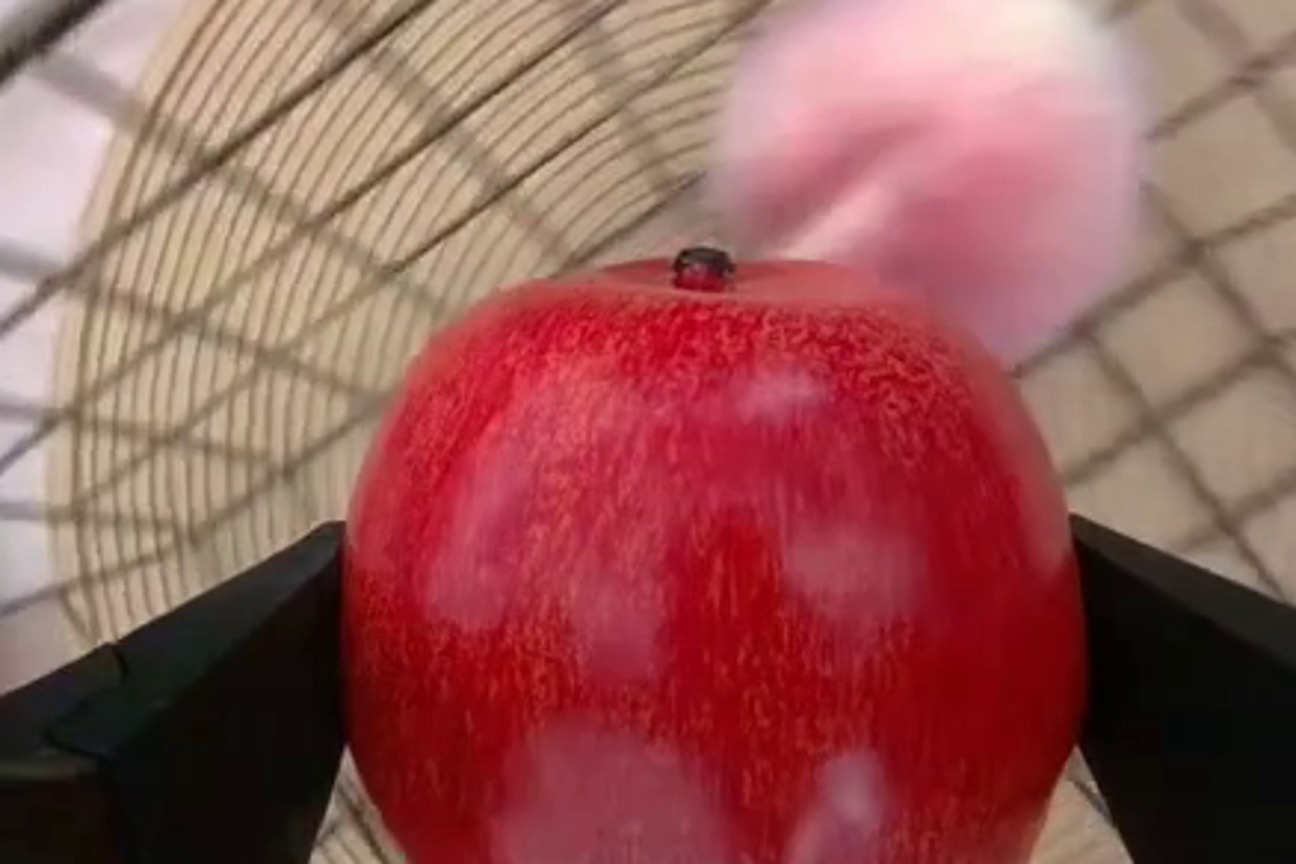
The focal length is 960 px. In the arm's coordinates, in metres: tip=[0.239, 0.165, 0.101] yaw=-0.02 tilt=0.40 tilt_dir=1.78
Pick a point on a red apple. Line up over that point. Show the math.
Red apple: at (714, 602)
Where the gripper would land: (691, 567)
Error right in the image: about 0.002 m
Error up in the image: about 0.002 m
Image right, in the arm's axes = (cos(yaw), sin(yaw)) = (cos(-0.02), sin(-0.02)) = (1.000, -0.020)
Image up, in the arm's axes = (-sin(yaw), cos(yaw)) = (0.020, 1.000)
Move = error right * image right + error up * image up = 0.002 * (1.000, -0.020) + 0.002 * (0.020, 1.000) = (0.002, 0.002) m
Goal = tip + move = (0.239, 0.165) + (0.002, 0.002) = (0.241, 0.167) m
Distance to move = sqrt(0.002^2 + 0.002^2) = 0.003 m
Lined up before the move (within 0.02 m)? 0.003 < 0.02, so yes
